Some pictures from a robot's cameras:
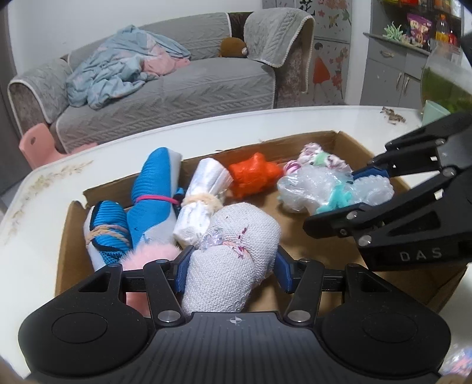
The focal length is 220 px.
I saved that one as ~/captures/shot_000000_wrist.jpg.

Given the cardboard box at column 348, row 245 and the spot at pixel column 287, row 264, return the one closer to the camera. spot at pixel column 287, row 264
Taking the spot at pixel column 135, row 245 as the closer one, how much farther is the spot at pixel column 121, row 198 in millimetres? 42
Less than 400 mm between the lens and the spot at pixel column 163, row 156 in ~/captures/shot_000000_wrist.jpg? Yes
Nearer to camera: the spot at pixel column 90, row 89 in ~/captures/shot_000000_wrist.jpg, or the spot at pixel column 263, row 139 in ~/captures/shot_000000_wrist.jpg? spot at pixel column 263, row 139 in ~/captures/shot_000000_wrist.jpg
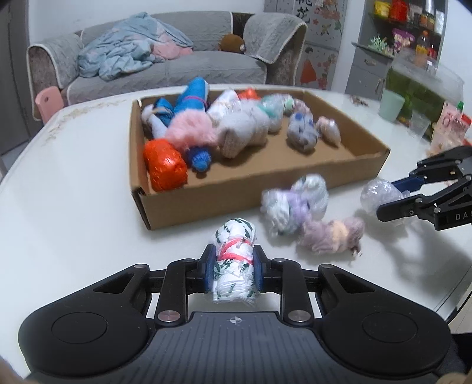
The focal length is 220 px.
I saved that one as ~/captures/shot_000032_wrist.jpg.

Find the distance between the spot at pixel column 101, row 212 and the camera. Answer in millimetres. 193
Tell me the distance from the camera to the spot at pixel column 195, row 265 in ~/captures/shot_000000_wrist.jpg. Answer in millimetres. 109
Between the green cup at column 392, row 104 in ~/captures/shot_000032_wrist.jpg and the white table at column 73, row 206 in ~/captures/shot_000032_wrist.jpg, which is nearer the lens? white table
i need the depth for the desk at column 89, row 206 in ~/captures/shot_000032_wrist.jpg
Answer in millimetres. 196
